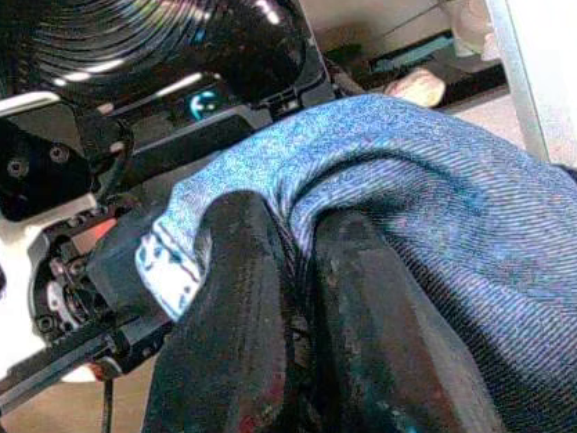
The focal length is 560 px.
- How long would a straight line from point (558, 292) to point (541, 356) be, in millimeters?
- Roughly 17 millimeters.
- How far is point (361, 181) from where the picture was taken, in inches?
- I'd say 3.8 inches.
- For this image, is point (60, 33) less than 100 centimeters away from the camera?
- Yes.
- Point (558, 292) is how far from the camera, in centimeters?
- Close to 10.4 centimeters.
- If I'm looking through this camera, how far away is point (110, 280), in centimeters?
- Point (110, 280) sits about 17.8 centimeters away.
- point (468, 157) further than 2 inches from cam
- Yes.
